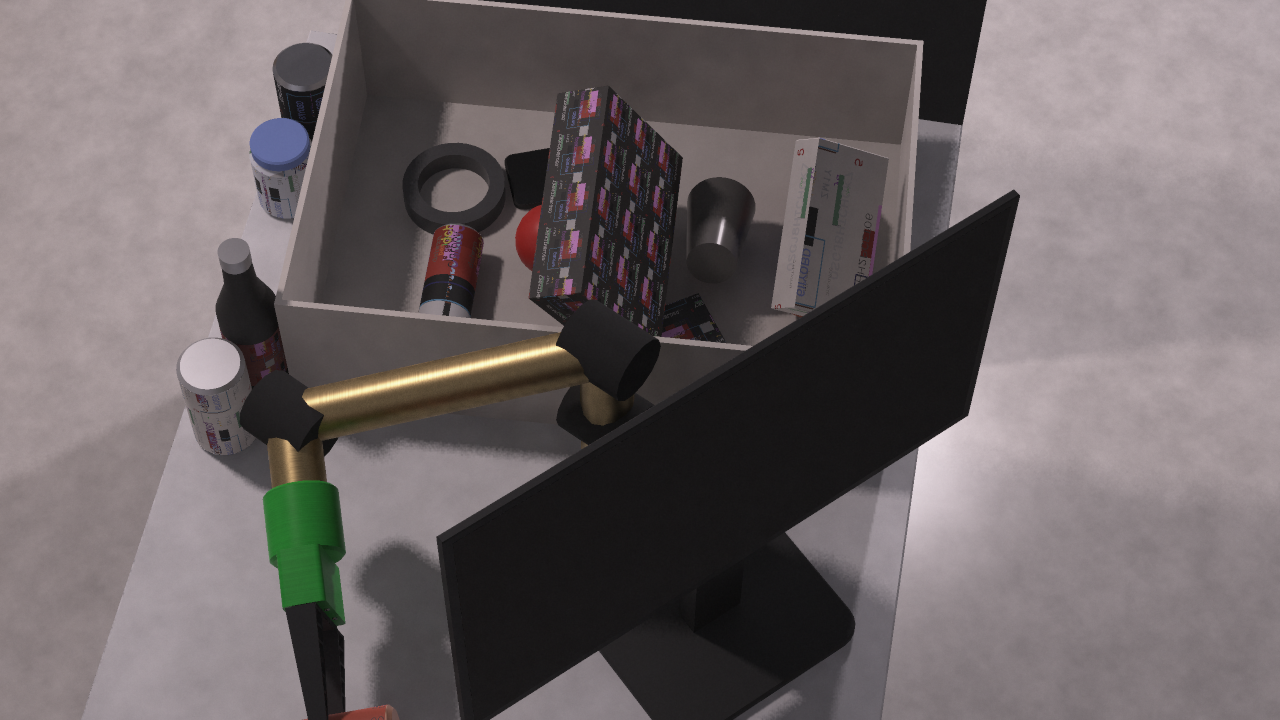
* **the jar at (279, 164) ↔ the can at (215, 394) distance:** 1 ft
* **closer: the monitor at (721, 500) or the spot at (337, 282):** the monitor at (721, 500)
* **3D dist the spot at (337, 282) to the monitor at (721, 500):** 2 ft
